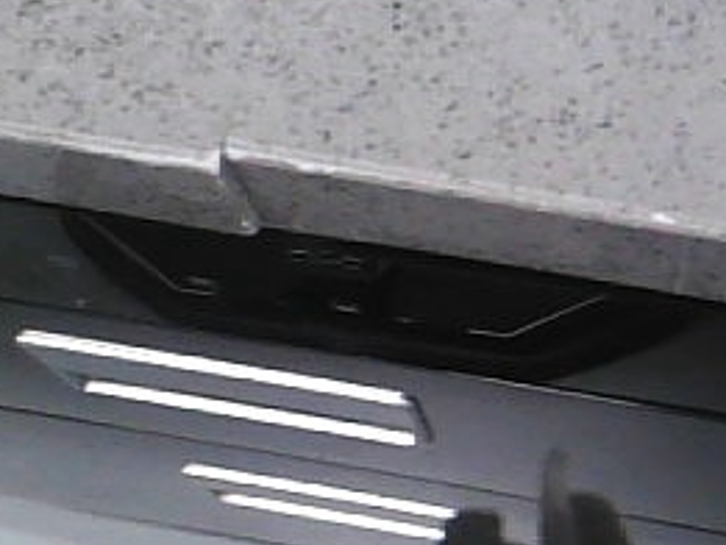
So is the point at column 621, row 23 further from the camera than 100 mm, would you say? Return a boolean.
true
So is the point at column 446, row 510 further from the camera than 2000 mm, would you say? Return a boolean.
false
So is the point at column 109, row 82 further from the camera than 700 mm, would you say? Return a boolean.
false
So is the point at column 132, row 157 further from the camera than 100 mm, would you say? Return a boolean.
true
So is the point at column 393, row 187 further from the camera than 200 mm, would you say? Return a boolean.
true
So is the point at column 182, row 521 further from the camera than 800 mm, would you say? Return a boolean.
true
